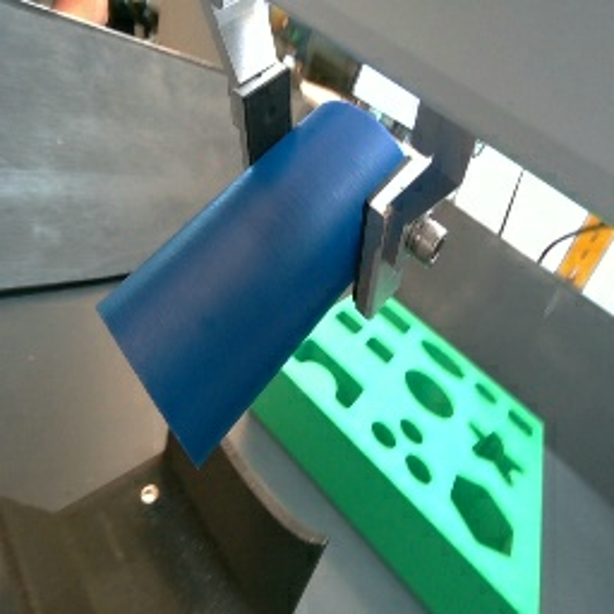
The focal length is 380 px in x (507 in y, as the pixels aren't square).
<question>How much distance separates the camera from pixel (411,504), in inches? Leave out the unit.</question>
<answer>10.2</answer>
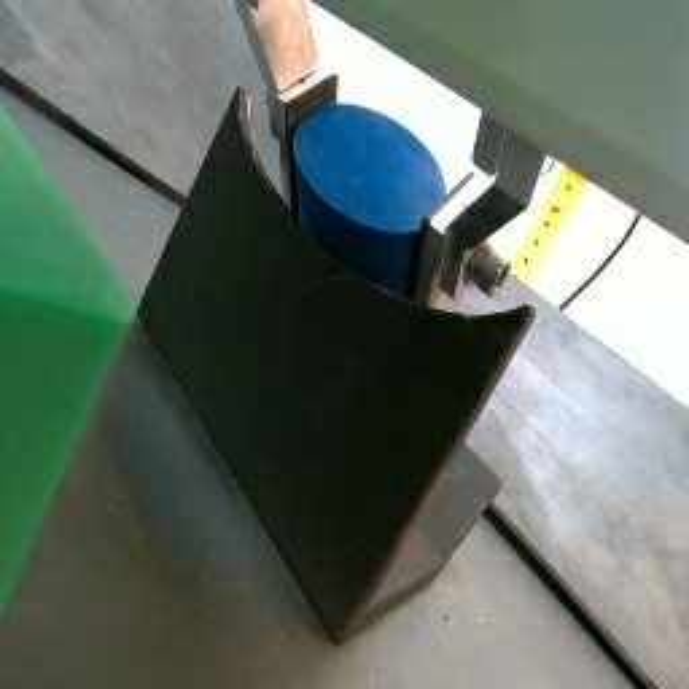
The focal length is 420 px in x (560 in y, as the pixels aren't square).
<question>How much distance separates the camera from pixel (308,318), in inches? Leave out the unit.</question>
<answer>4.7</answer>
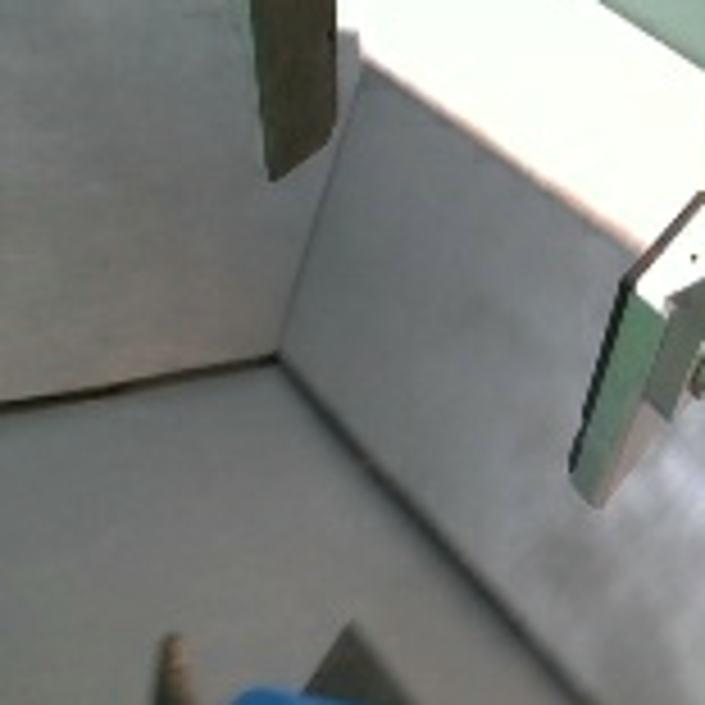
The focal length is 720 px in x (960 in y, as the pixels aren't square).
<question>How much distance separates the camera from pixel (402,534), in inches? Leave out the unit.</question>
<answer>17.2</answer>
